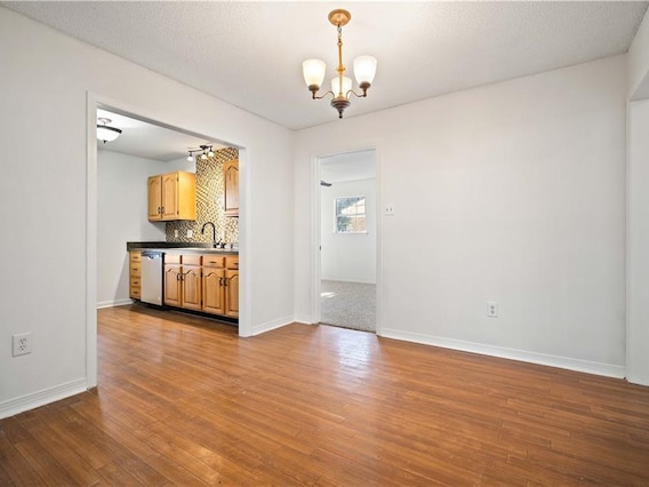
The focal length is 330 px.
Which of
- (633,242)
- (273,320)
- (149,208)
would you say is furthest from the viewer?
(149,208)

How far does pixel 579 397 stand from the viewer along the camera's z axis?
2.22 meters

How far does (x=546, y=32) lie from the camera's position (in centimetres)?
227

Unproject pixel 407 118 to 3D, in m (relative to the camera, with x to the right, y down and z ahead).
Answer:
(0.88, -1.33, 3.52)

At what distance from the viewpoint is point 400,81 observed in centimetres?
301

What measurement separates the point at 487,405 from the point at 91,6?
3511 millimetres

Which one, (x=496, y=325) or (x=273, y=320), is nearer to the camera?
(x=496, y=325)

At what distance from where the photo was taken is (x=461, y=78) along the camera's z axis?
295 cm

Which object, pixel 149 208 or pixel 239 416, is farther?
pixel 149 208

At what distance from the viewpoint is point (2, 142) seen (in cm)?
204

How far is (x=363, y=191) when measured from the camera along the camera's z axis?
800 cm

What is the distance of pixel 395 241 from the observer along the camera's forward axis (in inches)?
142

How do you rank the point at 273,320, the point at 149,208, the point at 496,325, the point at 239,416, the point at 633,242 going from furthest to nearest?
1. the point at 149,208
2. the point at 273,320
3. the point at 496,325
4. the point at 633,242
5. the point at 239,416

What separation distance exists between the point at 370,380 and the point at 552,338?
5.34ft

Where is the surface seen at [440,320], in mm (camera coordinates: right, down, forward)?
(1172, 779, 3331)

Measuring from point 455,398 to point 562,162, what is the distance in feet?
6.94

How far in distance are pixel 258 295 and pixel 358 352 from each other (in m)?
1.38

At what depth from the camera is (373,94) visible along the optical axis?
3283 mm

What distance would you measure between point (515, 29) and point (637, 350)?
2.46 m

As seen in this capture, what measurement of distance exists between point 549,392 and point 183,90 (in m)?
3.84

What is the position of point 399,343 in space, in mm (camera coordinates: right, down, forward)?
(775, 1035, 3420)

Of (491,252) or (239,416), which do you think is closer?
(239,416)

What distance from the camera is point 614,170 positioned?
2.56 m
